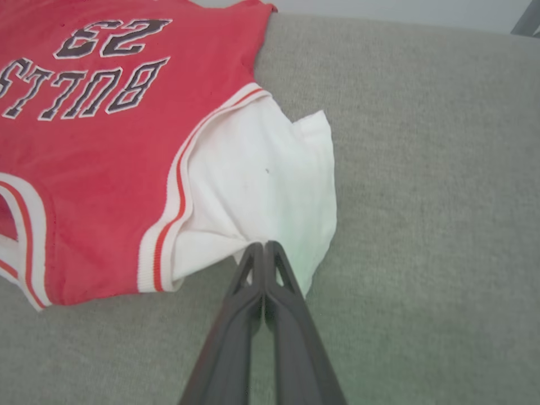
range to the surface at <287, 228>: 0.136 m
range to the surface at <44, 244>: 0.149 m
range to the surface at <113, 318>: 0.158 m
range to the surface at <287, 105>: 0.212 m
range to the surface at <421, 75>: 0.228 m
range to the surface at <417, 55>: 0.240 m
